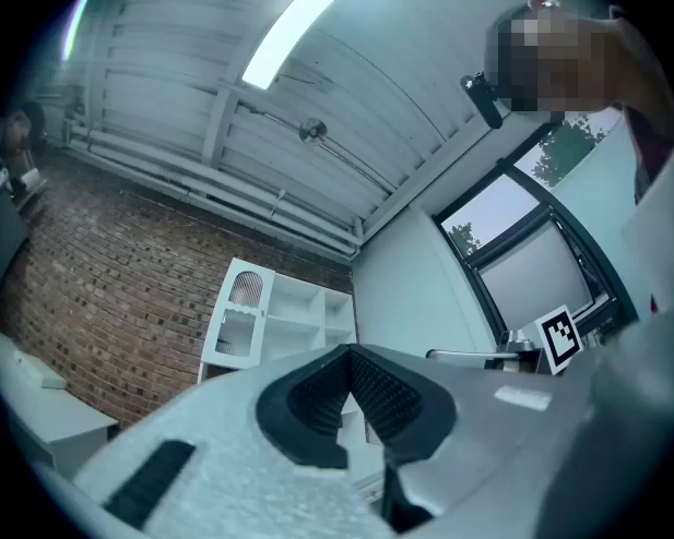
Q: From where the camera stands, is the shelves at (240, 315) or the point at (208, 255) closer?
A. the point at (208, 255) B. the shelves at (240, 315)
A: B. the shelves at (240, 315)
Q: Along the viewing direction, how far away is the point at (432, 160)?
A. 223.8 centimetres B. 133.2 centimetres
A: B. 133.2 centimetres
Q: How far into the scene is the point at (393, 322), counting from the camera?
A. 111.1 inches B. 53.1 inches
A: B. 53.1 inches
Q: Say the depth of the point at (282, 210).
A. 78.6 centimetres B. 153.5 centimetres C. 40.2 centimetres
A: B. 153.5 centimetres
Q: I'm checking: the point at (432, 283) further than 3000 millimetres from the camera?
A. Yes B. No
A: B. No
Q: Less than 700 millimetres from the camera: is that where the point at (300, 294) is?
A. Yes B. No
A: B. No
